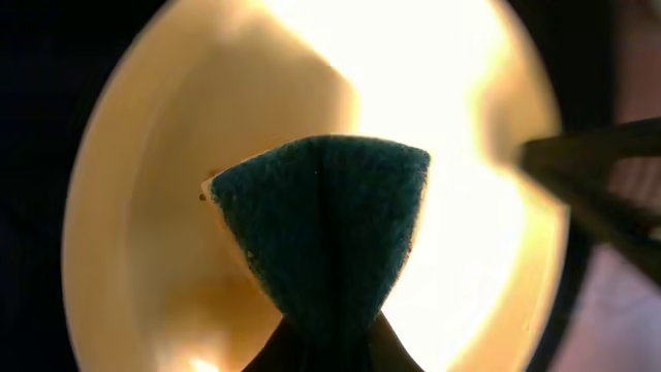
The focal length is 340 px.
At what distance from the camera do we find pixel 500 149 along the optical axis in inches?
6.19

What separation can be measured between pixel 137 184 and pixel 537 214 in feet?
0.584

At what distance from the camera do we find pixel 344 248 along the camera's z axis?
0.072m

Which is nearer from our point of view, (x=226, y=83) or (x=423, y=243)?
(x=226, y=83)

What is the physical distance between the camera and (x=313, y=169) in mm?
78

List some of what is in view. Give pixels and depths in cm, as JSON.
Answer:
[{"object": "yellow plate", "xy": [156, 208], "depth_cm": 9.5}, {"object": "green sponge", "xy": [325, 221], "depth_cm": 7.4}]

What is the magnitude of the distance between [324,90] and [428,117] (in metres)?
0.049

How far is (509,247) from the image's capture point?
0.171 meters

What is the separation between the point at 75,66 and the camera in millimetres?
83

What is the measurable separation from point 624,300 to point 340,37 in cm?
29.4

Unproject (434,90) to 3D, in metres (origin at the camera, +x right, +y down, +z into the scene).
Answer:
(0.041, -0.039, 0.137)

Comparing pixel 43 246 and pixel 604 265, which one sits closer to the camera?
pixel 43 246

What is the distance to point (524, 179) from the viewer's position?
0.163 m

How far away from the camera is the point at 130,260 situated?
9.4cm

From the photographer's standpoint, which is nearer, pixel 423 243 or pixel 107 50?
pixel 107 50

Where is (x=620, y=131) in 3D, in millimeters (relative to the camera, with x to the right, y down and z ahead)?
(104, -20, 121)

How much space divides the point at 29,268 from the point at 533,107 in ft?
0.625

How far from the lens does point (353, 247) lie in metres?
0.072
